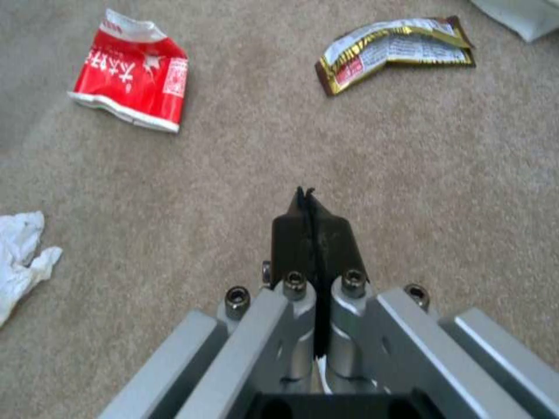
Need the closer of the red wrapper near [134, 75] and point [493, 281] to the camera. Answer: Point [493, 281] is nearer.
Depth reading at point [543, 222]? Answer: 26.3 cm from the camera.
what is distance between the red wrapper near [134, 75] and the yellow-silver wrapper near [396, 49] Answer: Close to 31.8 cm.
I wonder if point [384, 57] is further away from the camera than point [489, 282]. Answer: Yes.
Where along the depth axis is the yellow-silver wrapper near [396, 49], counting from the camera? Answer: 33.5 cm or so.
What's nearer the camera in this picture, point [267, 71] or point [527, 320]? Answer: Closer: point [527, 320]
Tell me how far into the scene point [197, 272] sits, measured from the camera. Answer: The camera is 27.0 cm from point [197, 272].
